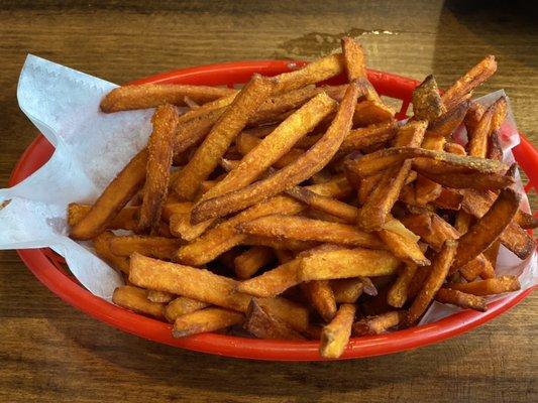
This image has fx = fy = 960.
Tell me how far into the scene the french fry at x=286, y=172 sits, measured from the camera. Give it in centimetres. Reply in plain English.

In this image, the depth of the french fry at x=286, y=172 is roughly 40.5 centimetres.

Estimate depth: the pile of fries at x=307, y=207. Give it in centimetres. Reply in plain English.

Along the camera's viewing axis, the pile of fries at x=307, y=207 is 41.4 centimetres out.

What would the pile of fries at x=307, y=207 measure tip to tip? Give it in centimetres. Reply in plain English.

The longest side of the pile of fries at x=307, y=207 is approximately 19.4 centimetres.

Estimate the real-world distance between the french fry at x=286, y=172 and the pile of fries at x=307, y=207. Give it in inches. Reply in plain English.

distance from the french fry at x=286, y=172 to the pile of fries at x=307, y=207 is roughly 0.8 inches

